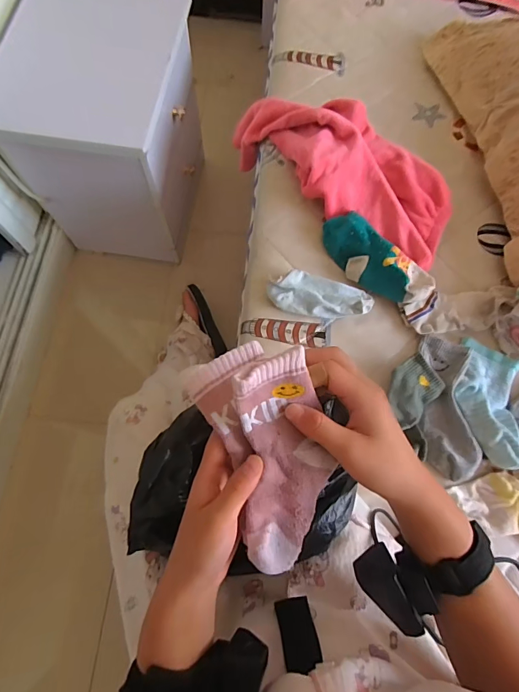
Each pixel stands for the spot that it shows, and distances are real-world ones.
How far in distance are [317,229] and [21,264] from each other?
77.1cm

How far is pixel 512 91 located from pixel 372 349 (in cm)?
54.4

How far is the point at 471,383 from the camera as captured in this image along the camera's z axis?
59.8 cm

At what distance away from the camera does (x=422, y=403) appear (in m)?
0.584

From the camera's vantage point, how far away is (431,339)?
62.6 centimetres

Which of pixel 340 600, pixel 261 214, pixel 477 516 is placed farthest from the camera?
pixel 261 214

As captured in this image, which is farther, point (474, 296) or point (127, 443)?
point (474, 296)

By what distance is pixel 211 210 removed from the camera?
61.36 inches

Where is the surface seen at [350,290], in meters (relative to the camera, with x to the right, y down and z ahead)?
(0.148, -0.090, 0.638)

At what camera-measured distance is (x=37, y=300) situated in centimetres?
99.7

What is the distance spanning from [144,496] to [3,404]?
0.672 m

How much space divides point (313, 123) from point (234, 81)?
2.914 ft

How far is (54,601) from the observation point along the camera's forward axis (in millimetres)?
1275

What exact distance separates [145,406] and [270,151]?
0.525 meters

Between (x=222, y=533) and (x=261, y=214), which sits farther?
(x=261, y=214)

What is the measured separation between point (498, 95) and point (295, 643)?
35.94 inches

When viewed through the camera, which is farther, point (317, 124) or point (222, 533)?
point (317, 124)

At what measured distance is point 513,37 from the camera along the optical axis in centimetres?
73.4

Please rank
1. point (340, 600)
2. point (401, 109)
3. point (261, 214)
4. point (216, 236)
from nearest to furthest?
1. point (340, 600)
2. point (261, 214)
3. point (401, 109)
4. point (216, 236)

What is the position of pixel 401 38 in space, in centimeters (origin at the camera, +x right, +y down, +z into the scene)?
(30.8, -66.8, 85.7)

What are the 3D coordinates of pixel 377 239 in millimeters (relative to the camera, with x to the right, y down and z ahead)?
(190, -172, 638)

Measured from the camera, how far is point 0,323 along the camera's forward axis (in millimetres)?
959

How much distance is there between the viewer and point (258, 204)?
72.3 cm
